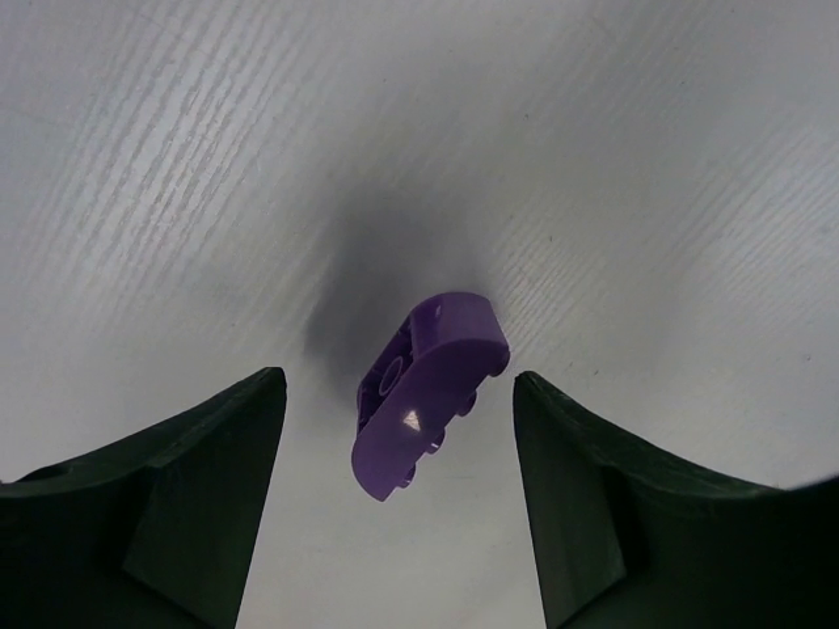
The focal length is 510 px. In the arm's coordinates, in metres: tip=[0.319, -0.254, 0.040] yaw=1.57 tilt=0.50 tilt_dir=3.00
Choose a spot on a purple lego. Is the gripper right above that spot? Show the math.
Purple lego: at (426, 376)
Spot straight below the gripper: (395, 380)
Offset right in the picture ~ 0.008 m
Offset up in the picture ~ 0.008 m
Picture right, in the arm's axes = (cos(yaw), sin(yaw)) = (cos(1.57), sin(1.57)) = (0.001, 1.000)
Picture up, in the arm's axes = (-sin(yaw), cos(yaw)) = (-1.000, 0.001)
Move = offset right * picture right + offset up * picture up = 0.008 * (0.001, 1.000) + 0.008 * (-1.000, 0.001) = (-0.008, 0.008) m
Target = tip + move = (0.319, -0.254) + (-0.008, 0.008) = (0.311, -0.246) m
Length of the move = sqrt((-0.008)**2 + 0.008**2) = 0.011 m
Lined up (within 0.02 m)? 0.011 < 0.02, so yes
